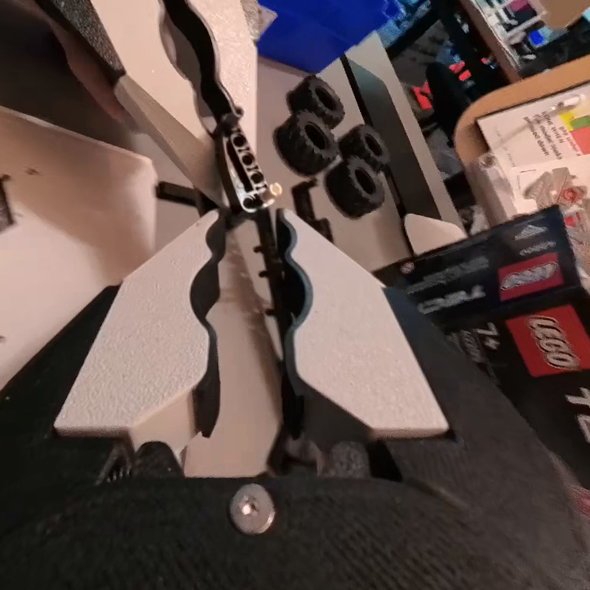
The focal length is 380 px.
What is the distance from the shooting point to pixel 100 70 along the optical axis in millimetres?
130

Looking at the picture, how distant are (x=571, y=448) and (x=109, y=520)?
22.4cm

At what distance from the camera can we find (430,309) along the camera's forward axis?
0.262 meters

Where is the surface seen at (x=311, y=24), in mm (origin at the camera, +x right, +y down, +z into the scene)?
(14, -252, 324)

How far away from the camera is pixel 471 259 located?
271mm

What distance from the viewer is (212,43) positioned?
135 mm

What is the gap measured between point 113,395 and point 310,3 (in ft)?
1.172

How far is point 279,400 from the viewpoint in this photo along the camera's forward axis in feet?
0.747

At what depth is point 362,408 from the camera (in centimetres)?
7.1

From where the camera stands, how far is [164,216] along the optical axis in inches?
8.24

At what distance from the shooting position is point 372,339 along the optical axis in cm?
8.4

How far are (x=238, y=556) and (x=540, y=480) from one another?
46mm

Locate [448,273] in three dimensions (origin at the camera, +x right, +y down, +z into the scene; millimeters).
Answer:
(103, -18, 276)

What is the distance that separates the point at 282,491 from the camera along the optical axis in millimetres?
56

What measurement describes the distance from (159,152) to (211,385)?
0.633 feet

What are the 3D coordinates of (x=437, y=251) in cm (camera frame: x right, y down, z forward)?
(10.7, -3.7, 30.4)
